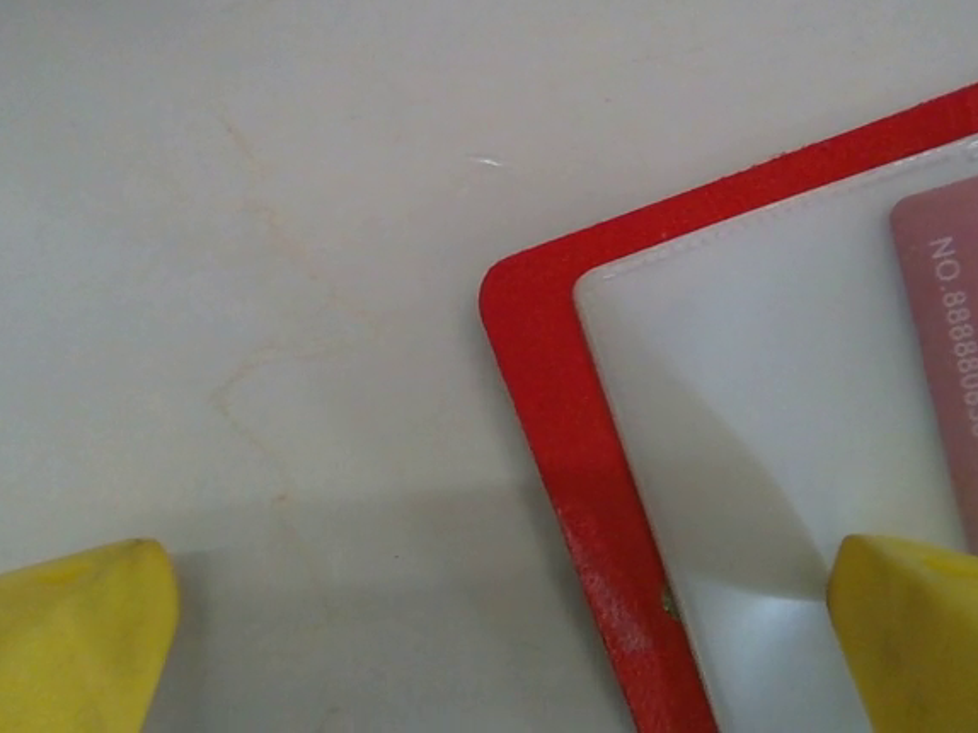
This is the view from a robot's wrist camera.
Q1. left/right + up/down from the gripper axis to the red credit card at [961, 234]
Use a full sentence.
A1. To face the red credit card head-on, the hand should translate 2.5 inches to the right and 1.7 inches up.

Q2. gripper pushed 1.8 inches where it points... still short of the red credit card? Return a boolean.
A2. False

